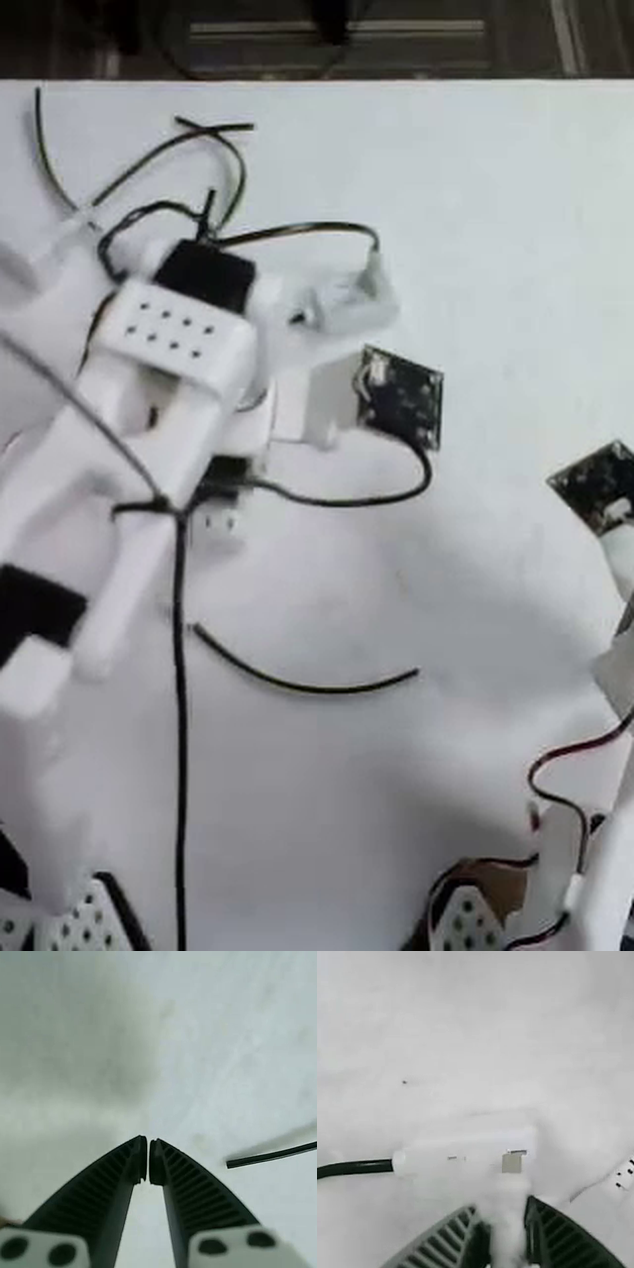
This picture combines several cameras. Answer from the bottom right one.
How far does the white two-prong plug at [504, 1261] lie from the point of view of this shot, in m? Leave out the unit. 0.117
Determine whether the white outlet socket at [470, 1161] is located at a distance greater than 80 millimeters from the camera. yes
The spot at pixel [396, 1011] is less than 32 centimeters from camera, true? yes
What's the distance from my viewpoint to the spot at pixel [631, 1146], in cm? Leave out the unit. 17.5
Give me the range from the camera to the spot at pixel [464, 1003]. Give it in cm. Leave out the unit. 14.9
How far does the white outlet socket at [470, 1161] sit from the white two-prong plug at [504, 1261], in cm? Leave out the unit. 6.2
